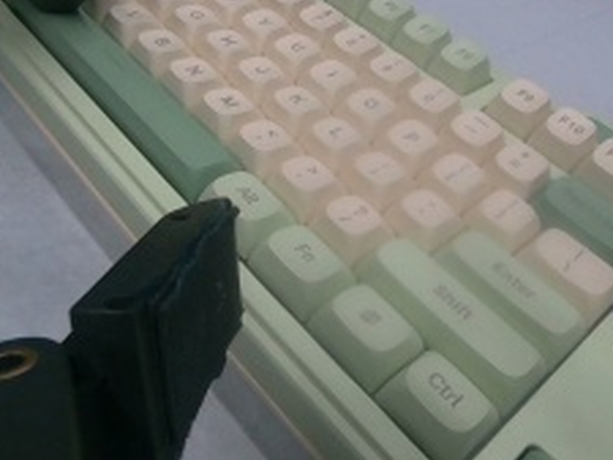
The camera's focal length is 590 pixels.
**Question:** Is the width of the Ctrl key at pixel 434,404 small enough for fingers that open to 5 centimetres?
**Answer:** yes

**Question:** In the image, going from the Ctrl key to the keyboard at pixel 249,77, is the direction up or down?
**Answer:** up

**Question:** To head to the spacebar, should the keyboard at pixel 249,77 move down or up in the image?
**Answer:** down

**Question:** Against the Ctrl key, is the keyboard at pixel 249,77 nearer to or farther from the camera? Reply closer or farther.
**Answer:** farther

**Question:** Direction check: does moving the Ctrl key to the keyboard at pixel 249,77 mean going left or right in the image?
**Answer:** left

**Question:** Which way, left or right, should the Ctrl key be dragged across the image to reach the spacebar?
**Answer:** left

